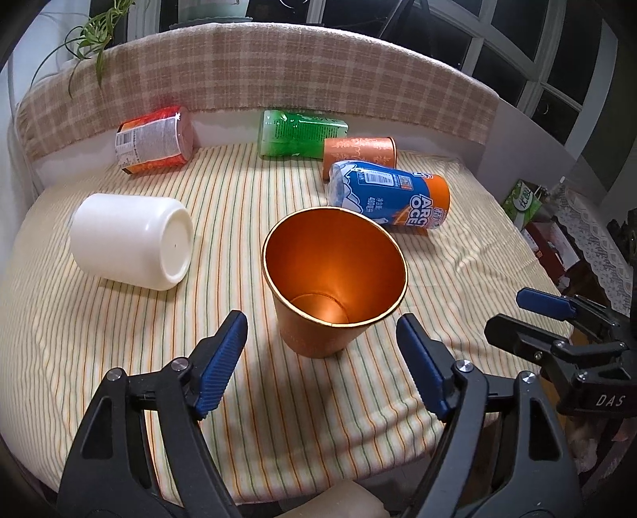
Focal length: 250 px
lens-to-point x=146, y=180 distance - 0.266 m
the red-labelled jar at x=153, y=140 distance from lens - 0.227 m
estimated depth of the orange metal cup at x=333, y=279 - 0.174 m
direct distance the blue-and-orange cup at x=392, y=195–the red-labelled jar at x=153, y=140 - 0.286 m
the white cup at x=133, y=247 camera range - 0.138 m
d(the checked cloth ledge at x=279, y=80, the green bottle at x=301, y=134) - 0.087 m
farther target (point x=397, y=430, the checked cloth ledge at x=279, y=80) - the checked cloth ledge at x=279, y=80
